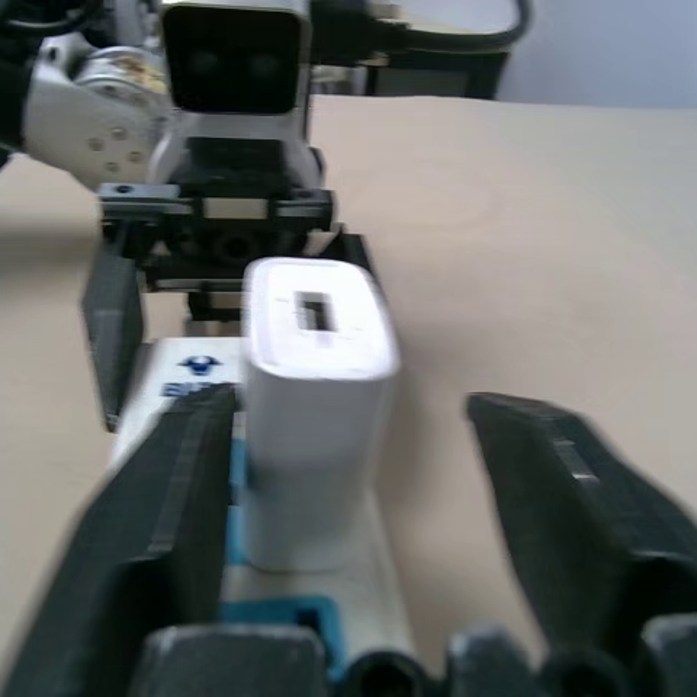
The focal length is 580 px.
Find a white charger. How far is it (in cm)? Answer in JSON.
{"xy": [318, 347], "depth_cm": 10.1}
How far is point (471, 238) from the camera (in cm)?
34.4
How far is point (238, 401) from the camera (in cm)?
11.0
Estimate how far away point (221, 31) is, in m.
0.153
